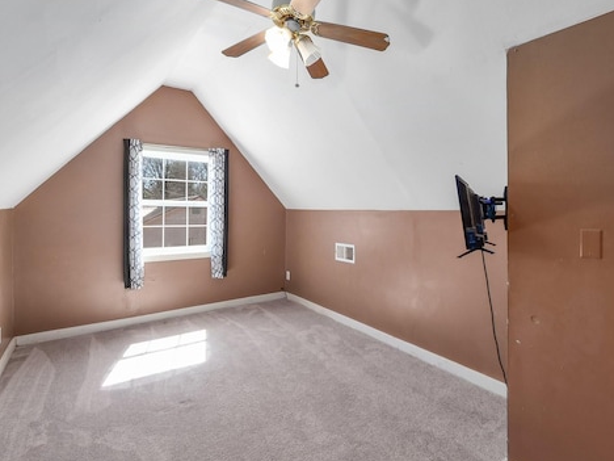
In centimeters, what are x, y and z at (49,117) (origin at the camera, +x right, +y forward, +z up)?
(-133, 197, 59)

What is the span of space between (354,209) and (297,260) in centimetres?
141

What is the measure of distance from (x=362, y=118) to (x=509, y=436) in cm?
221

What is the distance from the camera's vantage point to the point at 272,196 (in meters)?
5.18

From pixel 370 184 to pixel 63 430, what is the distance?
2.85 metres

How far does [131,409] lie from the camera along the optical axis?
251 cm

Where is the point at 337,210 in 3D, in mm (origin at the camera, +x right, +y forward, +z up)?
(375, 4240, 234)

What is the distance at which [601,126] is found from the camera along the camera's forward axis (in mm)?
1382

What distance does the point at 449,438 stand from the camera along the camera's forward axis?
2069 millimetres

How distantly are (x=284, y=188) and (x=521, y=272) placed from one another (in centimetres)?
348

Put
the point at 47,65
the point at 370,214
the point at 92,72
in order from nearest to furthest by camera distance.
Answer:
1. the point at 47,65
2. the point at 92,72
3. the point at 370,214

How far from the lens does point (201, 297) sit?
4675 mm

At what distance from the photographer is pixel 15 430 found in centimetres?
230

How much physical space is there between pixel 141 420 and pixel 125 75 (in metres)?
2.22

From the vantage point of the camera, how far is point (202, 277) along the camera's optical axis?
4.69 meters

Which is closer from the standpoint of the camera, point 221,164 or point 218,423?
point 218,423

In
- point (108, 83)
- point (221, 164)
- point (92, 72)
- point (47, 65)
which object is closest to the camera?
point (47, 65)

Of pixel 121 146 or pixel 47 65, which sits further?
pixel 121 146

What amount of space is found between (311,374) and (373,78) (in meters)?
2.28

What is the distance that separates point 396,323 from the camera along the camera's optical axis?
3466 mm

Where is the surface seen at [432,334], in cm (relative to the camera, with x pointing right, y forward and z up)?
(110, 309, -91)

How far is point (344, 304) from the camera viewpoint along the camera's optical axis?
419cm

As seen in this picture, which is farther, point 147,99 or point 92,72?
point 147,99
